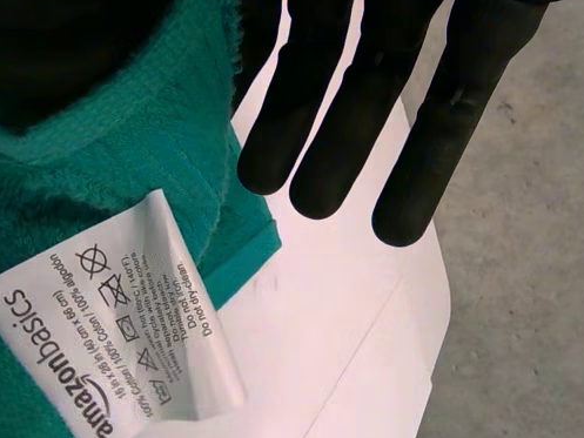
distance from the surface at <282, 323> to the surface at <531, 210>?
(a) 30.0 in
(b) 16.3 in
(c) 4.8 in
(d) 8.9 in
(b)
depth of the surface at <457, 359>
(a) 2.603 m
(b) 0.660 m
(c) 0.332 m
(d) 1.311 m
(b)
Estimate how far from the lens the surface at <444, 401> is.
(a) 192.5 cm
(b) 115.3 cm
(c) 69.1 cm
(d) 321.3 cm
(c)
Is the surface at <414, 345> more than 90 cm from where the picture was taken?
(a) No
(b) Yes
(a)
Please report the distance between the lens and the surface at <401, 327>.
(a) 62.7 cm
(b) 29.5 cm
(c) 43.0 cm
(c)
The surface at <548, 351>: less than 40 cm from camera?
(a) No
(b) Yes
(a)
